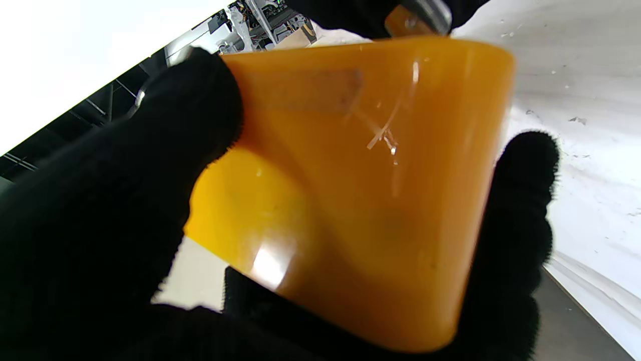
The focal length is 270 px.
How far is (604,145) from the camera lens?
0.21 metres

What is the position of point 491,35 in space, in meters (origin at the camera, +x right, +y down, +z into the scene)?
(0.166, -0.142, 0.258)

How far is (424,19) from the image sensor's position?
0.434 feet

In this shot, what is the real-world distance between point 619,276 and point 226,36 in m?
3.66

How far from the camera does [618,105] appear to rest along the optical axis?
0.19 m

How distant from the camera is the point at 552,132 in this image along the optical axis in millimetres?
256

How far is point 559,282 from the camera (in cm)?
38.5

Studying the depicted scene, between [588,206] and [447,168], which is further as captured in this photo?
[588,206]

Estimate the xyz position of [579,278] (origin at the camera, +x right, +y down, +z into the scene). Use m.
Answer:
(0.330, 0.117, 0.339)

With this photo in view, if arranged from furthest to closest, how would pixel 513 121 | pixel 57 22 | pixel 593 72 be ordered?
pixel 57 22 → pixel 513 121 → pixel 593 72

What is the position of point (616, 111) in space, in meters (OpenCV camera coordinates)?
(0.216, -0.053, 0.193)

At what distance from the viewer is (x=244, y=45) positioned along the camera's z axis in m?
2.63

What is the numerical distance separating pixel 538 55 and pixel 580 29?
41mm

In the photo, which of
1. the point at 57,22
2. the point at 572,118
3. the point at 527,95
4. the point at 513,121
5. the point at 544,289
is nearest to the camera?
the point at 572,118

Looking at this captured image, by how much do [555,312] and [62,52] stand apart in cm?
146.1

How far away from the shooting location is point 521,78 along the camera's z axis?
0.26m

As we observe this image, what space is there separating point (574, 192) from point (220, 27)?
3.90m

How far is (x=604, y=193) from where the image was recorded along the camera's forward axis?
9.47 inches

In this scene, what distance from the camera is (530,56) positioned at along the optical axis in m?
0.23

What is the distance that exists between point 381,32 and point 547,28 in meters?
0.16

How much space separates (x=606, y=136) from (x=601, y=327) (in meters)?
0.31

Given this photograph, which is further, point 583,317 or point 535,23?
point 583,317

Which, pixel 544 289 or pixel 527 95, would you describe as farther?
pixel 544 289
